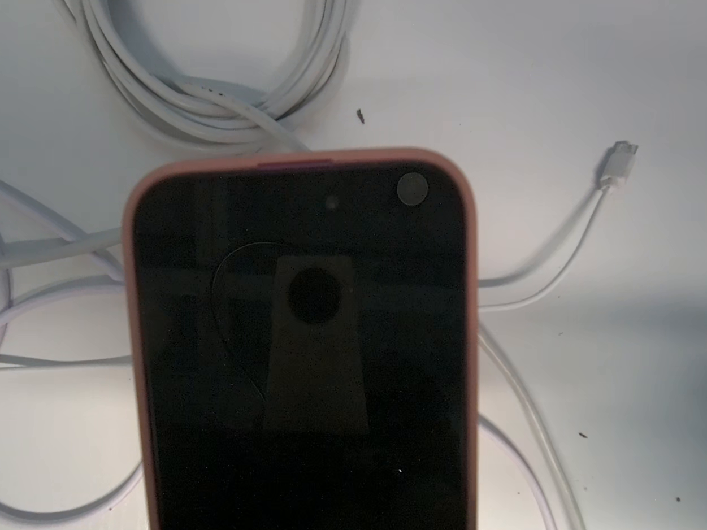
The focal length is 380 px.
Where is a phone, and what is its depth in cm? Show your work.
Position in the image: (353, 399)
Opposite edges: (138, 398), (476, 397)
Apparent size = sqrt((476 - 138)^2 + (398 - 397)^2) = 338 px
Real size: about 6.7 cm
Distance = focal length * real size / apparent size = 380 * 6.7 / 338 = 7.5 cm
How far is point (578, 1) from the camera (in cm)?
18.7
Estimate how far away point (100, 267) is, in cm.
16.7
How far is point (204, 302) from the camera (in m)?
0.074
